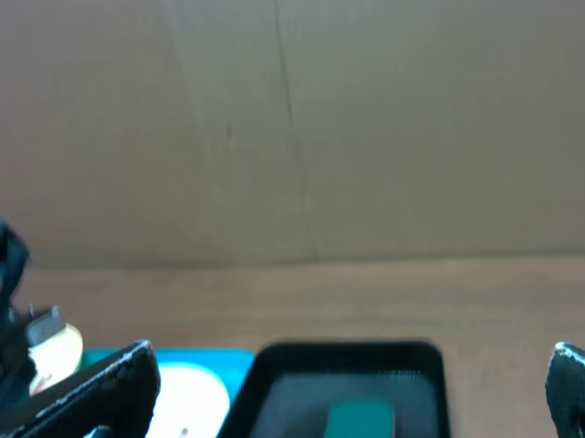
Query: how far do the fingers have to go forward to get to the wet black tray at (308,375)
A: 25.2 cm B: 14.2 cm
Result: A
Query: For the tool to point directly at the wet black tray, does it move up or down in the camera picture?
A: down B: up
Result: A
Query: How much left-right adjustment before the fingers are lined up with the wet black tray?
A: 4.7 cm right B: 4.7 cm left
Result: B
